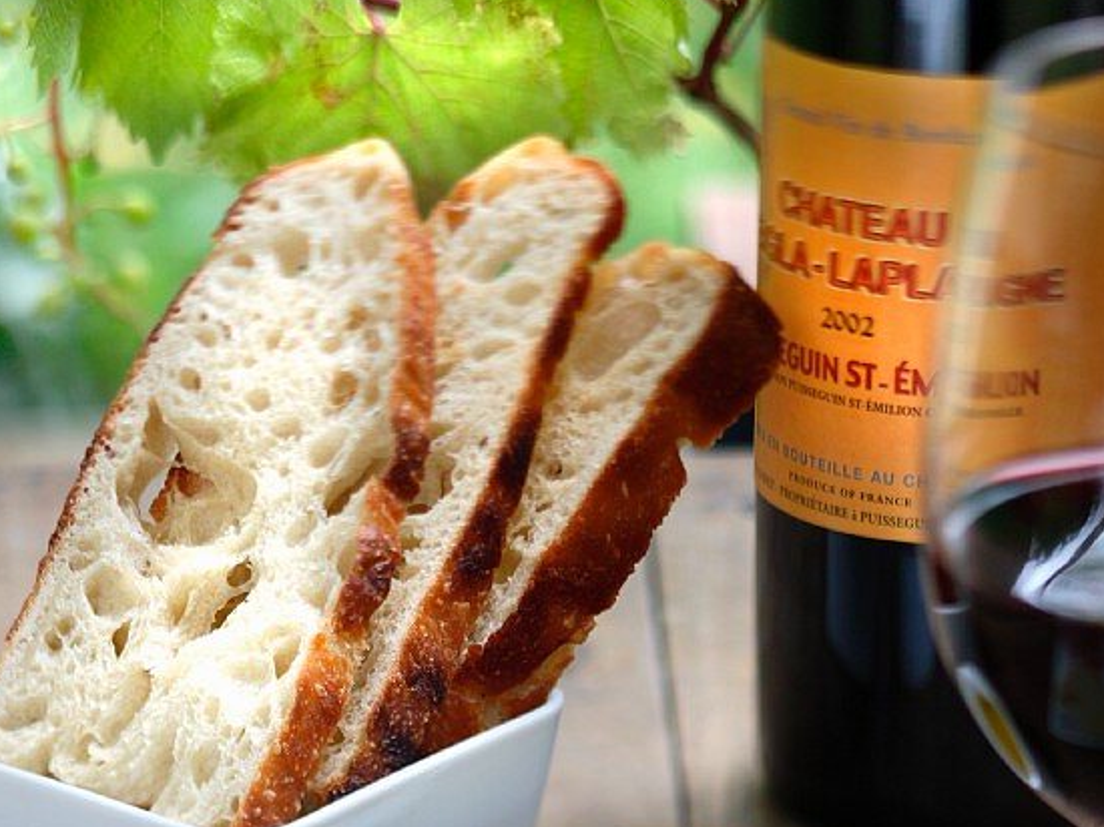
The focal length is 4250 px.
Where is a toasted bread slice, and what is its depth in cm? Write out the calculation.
Position in the image: (231, 512)
Opposite edges: (119, 797), (384, 147)
Size in pixels = sqrt((384 - 119)^2 + (797 - 147)^2) = 702 px
Actual size: about 14.2 cm
Depth = focal length * actual size / size in pixels = 4250 * 14.2 / 702 = 86.0 cm
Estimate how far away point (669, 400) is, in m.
0.86
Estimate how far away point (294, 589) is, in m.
0.84
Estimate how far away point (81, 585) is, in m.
0.86
